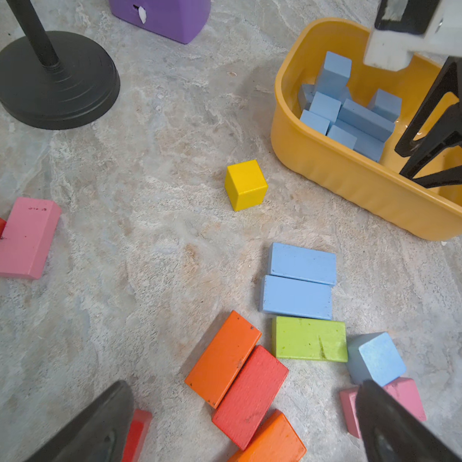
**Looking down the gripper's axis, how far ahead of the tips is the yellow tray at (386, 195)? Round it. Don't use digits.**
sixteen centimetres

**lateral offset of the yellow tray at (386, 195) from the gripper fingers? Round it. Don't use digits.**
twelve centimetres right

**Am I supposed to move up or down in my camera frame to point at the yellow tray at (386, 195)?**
up

